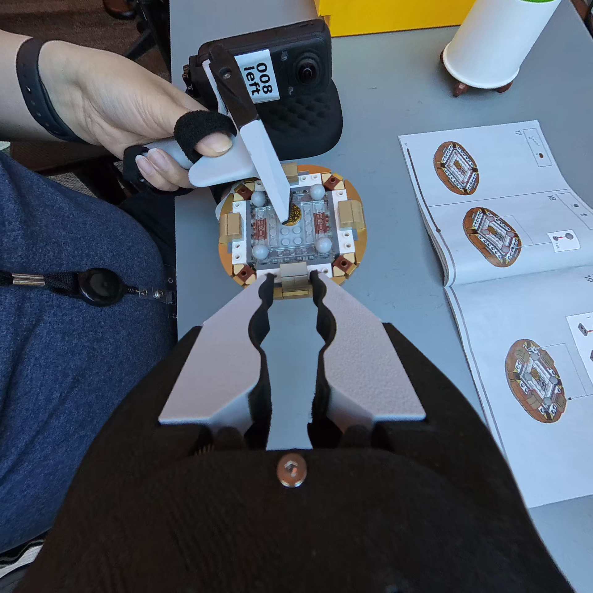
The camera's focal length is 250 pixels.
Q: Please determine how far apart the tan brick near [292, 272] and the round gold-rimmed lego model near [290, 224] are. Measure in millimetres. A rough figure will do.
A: ~38 millimetres
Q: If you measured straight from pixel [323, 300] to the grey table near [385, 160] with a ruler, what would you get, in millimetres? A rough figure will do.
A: Around 263 millimetres, point to point.
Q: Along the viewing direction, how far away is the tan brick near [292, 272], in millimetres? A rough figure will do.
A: Approximately 147 millimetres.
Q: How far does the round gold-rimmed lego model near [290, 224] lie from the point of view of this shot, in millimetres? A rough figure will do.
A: The depth is 165 millimetres.
